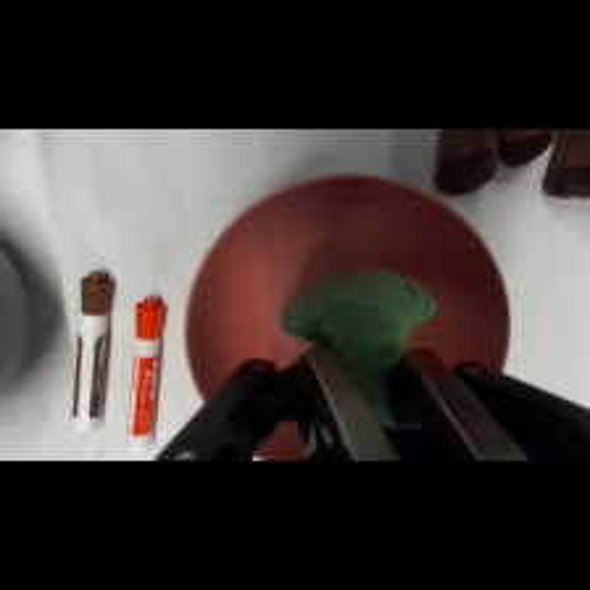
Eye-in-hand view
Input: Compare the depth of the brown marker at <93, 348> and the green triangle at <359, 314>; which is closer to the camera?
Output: the green triangle
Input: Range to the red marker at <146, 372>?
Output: 23.2 centimetres
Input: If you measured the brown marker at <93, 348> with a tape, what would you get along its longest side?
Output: 12.3 centimetres
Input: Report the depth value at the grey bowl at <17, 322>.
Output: 20.5 centimetres
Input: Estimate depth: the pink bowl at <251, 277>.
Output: 21.2 centimetres
